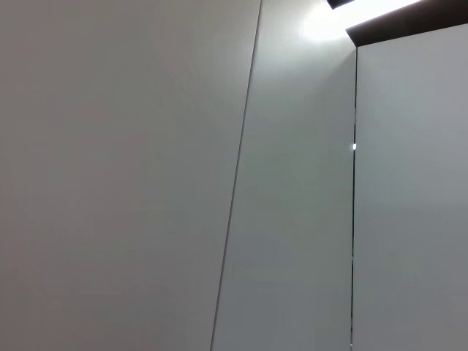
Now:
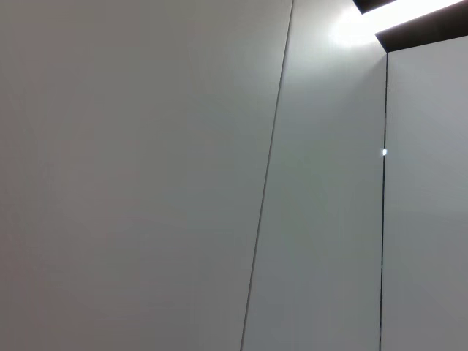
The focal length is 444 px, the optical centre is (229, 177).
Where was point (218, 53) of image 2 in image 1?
[186, 47]
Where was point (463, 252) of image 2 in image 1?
[432, 245]
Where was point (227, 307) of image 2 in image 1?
[198, 307]
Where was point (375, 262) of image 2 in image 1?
[346, 256]
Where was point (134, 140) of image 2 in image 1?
[97, 138]
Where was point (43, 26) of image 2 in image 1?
out of view
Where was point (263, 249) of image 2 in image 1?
[235, 247]
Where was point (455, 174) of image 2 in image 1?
[423, 168]
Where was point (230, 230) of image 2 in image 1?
[201, 229]
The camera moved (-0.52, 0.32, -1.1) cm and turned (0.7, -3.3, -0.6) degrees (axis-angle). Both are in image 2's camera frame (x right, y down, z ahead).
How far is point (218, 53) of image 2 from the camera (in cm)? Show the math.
Same point in image 1: (186, 47)
Lens distortion: small
With the camera's turn undone = (186, 47) rotated by (-0.7, 3.3, 0.6) degrees = (213, 53)
Disparity in x = 213 - 218 = -5 px, too small to triangulate
Depth by eye ≈ 55.5 cm
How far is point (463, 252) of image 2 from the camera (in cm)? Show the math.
Same point in image 1: (432, 245)
Lens distortion: small
With the camera's turn undone = (432, 245) rotated by (-0.7, 3.3, 0.6) degrees = (463, 255)
Disparity in y = 255 - 252 = 3 px, too small to triangulate
Depth by eye ≈ 85.6 cm
